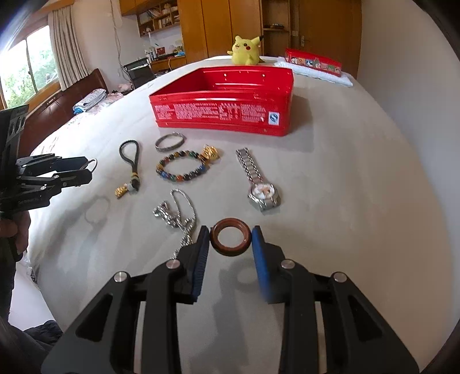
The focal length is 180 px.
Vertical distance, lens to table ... 146 mm
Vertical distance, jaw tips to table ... 24 mm
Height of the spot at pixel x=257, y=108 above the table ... 42 mm
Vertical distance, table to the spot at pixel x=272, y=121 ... 24 mm
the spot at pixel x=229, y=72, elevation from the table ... 46 mm
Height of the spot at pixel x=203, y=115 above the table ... 24 mm
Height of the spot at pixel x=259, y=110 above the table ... 40 mm
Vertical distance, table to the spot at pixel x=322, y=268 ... 0 mm
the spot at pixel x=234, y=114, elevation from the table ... 30 mm
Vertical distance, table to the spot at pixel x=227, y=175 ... 0 mm
